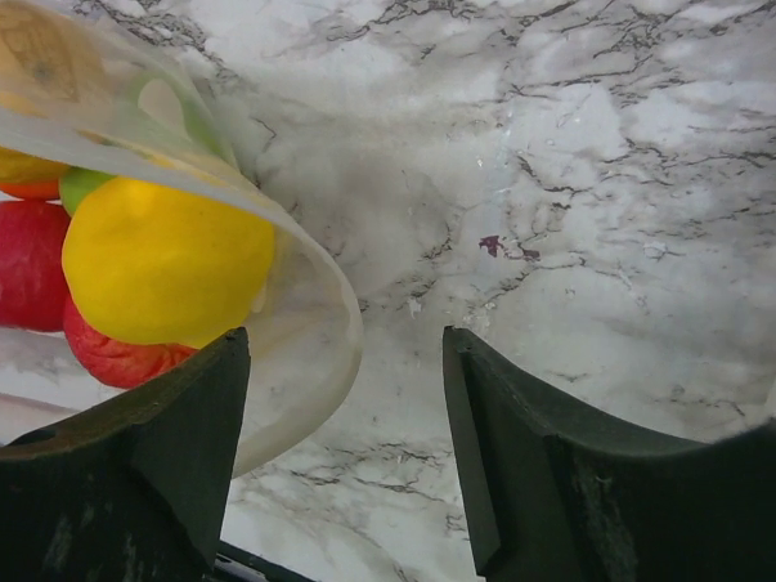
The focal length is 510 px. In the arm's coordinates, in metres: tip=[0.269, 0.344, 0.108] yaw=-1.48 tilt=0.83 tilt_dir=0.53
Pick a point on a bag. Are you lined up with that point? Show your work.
Bag: at (19, 381)
Going straight down, the gripper lands at: (439, 294)
Offset right in the picture ~ -0.326 m
Offset up in the picture ~ -0.086 m
Picture right, in the arm's axes = (cos(yaw), sin(yaw)) = (cos(-1.48), sin(-1.48)) = (0.091, -0.996)
Picture up, in the arm's axes = (-sin(yaw), cos(yaw)) = (0.996, 0.091)
Move = offset right * picture right + offset up * picture up = -0.326 * (0.091, -0.996) + (-0.086) * (0.996, 0.091) = (-0.115, 0.317) m
Target = tip + move = (0.269, 0.344) + (-0.115, 0.317) = (0.154, 0.661) m
Length of the move = sqrt((-0.115)**2 + 0.317**2) = 0.337 m
Lined up (within 0.02 m)? 0.337 >= 0.02, so no
